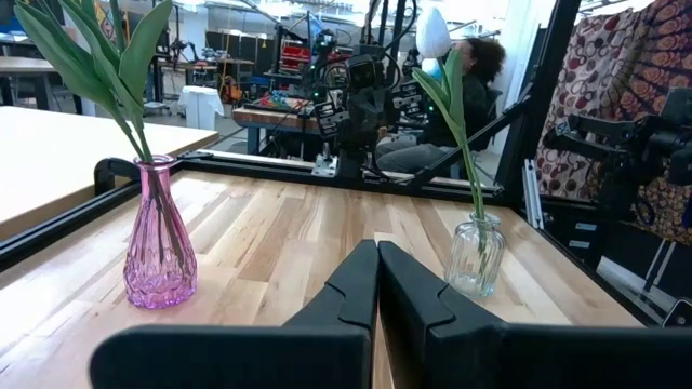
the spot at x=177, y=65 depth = 4922 mm
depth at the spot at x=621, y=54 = 2391 mm
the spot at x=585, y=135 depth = 872 mm
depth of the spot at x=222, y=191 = 666 mm
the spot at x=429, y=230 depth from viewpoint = 606 mm
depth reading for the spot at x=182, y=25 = 4773 mm
